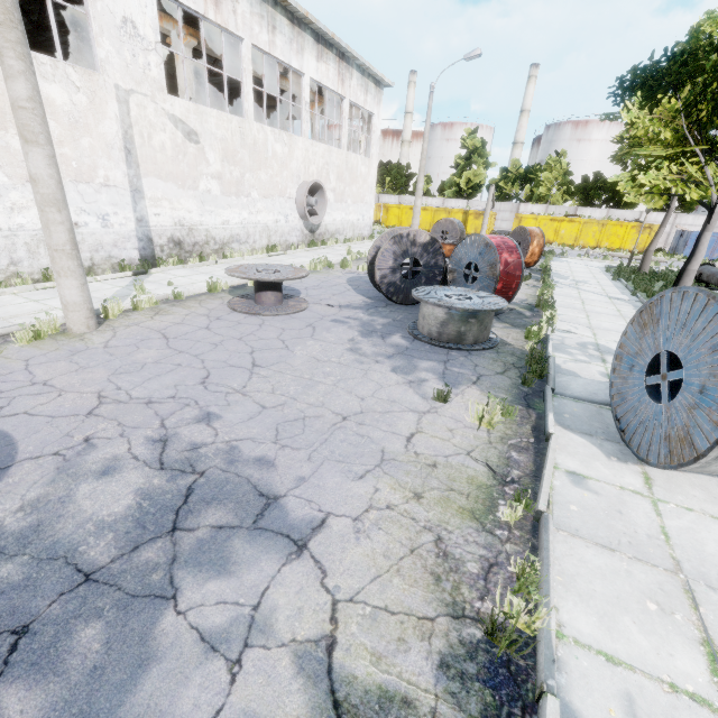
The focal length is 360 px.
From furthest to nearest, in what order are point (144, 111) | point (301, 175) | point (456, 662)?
1. point (301, 175)
2. point (144, 111)
3. point (456, 662)

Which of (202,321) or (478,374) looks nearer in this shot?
(478,374)

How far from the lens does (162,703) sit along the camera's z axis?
2025mm

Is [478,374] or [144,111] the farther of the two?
[144,111]

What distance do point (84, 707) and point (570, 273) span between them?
862 inches

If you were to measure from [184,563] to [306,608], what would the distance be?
1030 millimetres

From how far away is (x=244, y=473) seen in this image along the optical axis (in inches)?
147

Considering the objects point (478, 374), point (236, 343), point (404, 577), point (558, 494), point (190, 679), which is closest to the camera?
point (190, 679)

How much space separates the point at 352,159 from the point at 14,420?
2306 cm

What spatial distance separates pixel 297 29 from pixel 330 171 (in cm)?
621

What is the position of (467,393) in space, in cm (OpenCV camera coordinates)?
(172, 54, 570)

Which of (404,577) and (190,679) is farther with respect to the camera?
(404,577)

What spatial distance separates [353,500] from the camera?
3494 millimetres

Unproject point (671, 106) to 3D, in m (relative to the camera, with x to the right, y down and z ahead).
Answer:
(8.19, -6.63, 9.41)

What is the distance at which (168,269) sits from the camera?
1234cm

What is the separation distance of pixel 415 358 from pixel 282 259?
1138 centimetres

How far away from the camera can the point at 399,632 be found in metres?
2.45

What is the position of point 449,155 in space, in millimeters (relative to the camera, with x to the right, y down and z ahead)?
(17232, -38852, 68500)

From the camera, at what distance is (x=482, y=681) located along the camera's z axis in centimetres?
223

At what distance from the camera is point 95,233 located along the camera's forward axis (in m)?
10.8

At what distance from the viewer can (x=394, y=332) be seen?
8141mm

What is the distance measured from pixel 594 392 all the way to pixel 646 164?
8.17 metres

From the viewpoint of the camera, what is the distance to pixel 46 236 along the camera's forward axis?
20.3 feet
